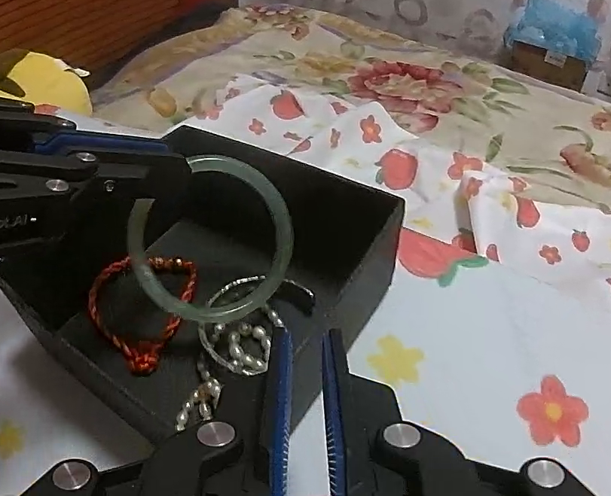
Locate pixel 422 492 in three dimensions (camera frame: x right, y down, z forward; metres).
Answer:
(0.019, 0.040, 0.066)

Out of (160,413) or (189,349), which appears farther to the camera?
(189,349)

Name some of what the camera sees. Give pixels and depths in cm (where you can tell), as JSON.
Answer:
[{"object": "pearl strand", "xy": [230, 347]}, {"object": "strawberry-print cloth", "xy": [533, 324], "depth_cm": 20.9}, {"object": "silver bangle", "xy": [243, 287]}, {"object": "open black box", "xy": [368, 265], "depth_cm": 16.8}, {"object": "pale green jade bangle", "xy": [284, 218]}, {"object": "red cord bracelet", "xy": [145, 310]}]

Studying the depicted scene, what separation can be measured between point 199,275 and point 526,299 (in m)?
0.17

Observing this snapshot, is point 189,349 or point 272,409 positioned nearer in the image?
point 272,409

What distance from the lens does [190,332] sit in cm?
21.0

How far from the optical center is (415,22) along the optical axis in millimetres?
1827

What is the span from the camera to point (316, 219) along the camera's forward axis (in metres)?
0.22

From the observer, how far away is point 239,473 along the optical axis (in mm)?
74

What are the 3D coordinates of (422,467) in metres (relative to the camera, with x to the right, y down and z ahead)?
(0.020, 0.037, 0.071)

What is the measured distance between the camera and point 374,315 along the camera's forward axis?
8.55 inches

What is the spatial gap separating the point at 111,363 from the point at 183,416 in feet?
0.15

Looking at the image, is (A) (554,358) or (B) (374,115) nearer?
(A) (554,358)

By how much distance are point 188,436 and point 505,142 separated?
94.1 cm

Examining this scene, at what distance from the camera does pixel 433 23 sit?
5.874ft

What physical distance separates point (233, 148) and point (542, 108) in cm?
99.2

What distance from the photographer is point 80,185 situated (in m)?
0.13

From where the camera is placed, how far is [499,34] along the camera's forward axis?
168.1 centimetres
